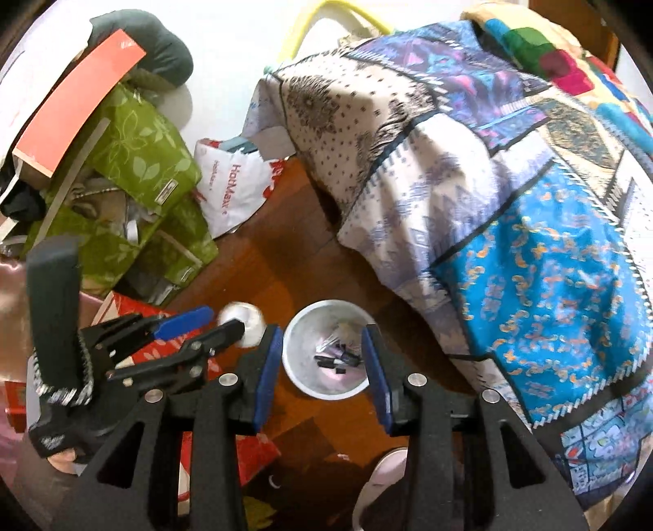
**Question:** Which one is deeper in the image, pixel (250, 418) or pixel (463, 127)?
**Answer:** pixel (463, 127)

**Question:** Depth comparison between pixel (512, 320) and pixel (422, 389): which is farther?
**Answer:** pixel (512, 320)

**Question:** Depth of pixel (329, 70) minus depth of pixel (421, 64) in inches? Round it.
**Answer:** 2

